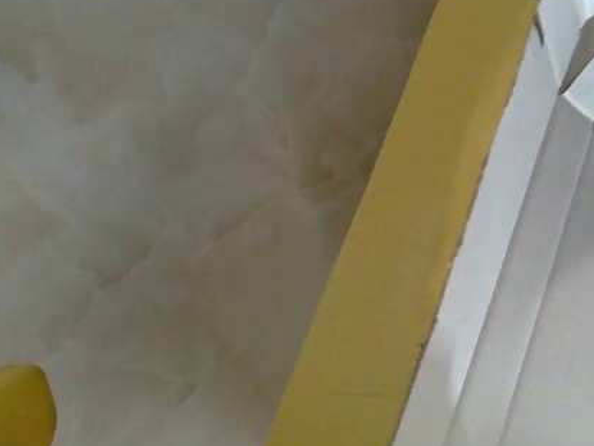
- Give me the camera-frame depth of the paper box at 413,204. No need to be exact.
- About 5 inches.
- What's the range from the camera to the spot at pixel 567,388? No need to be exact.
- About 10 inches.
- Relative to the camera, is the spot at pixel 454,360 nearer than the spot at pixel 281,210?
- No.
